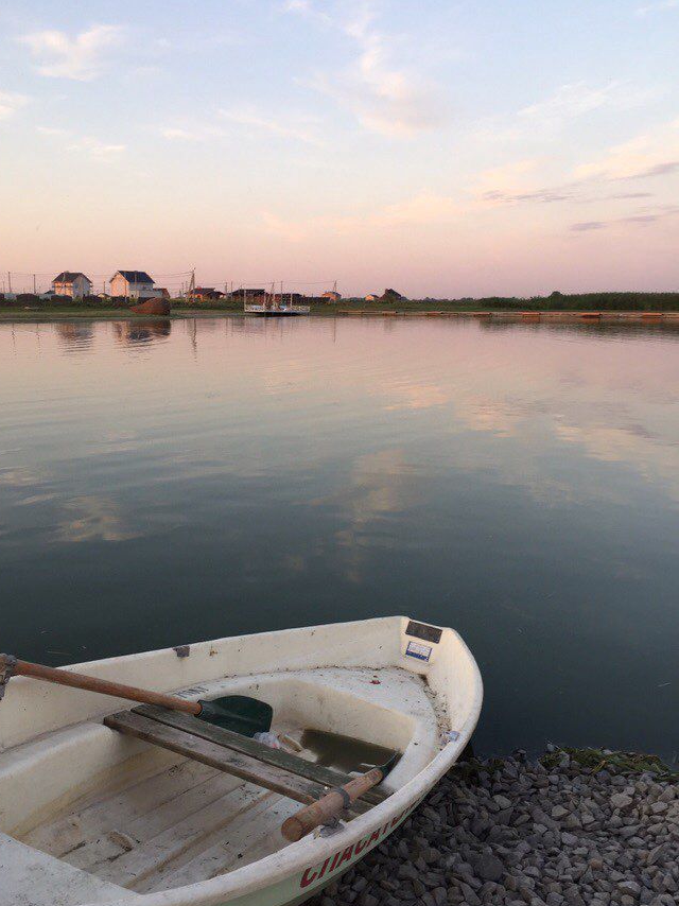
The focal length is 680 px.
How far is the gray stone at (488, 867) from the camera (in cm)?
549.6
